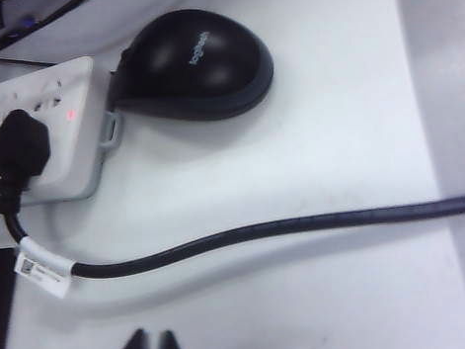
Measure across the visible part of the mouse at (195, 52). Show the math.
True size ~ 5.9 cm
Edges: (185, 118), (203, 11)
Size in the image = sqrt((203 - 185)**2 + (118 - 11)**2) = 109 px
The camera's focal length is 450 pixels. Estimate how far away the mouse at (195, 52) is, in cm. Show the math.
Distance from the camera = focal length * true size / size in the image = 450 * 5.9 / 109 = 24.4 cm
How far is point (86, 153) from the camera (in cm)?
26.7
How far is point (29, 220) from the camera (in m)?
0.293
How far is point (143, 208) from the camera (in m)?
0.250
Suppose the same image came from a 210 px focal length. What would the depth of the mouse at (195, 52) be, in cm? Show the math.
Distance from the camera = focal length * true size / size in the image = 210 * 5.9 / 109 = 11.4 cm
